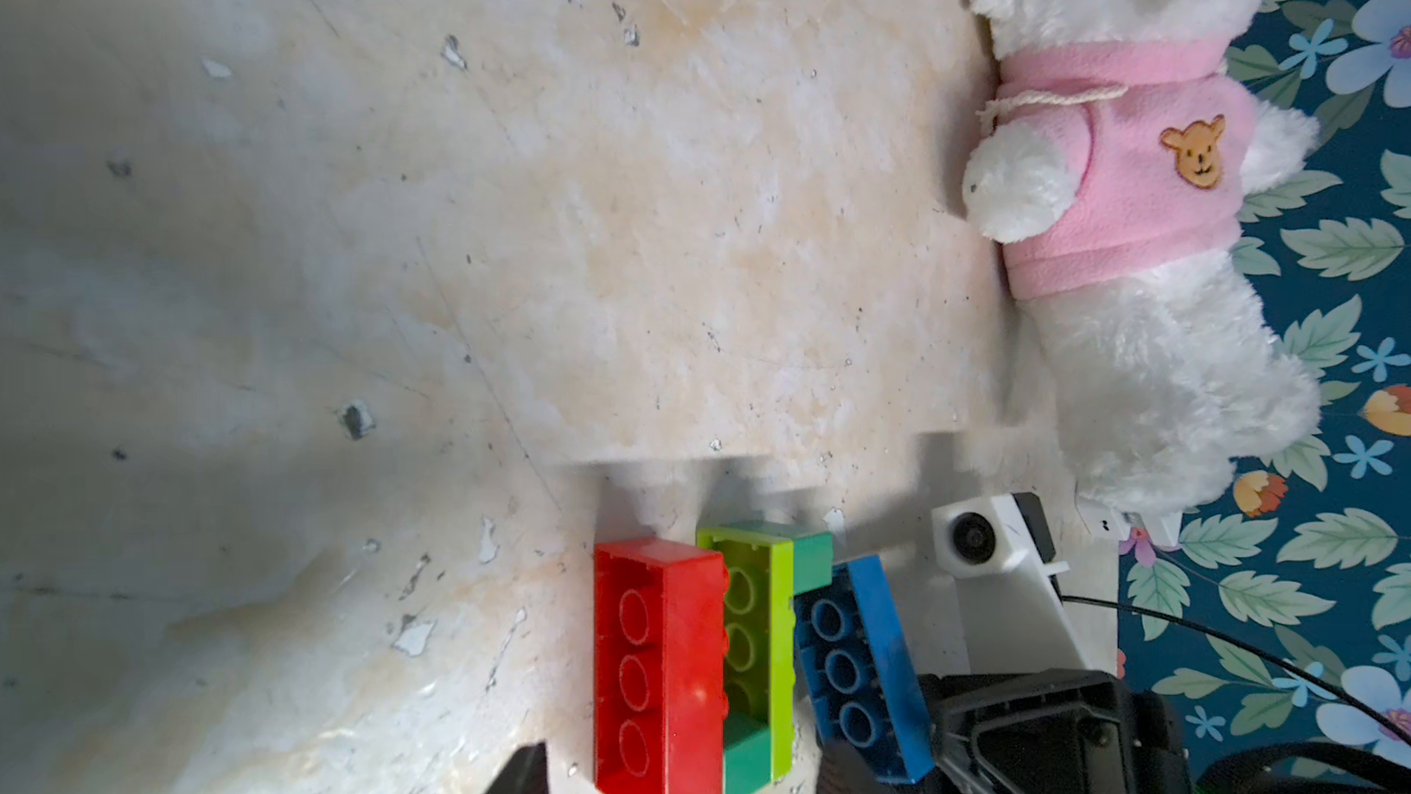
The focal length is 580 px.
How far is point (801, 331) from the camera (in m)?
0.22
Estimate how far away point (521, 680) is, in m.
0.15
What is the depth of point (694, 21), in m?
0.18
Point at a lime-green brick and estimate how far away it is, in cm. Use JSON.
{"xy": [758, 672], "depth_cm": 16.5}
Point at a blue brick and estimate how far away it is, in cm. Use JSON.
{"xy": [851, 643], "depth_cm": 19.2}
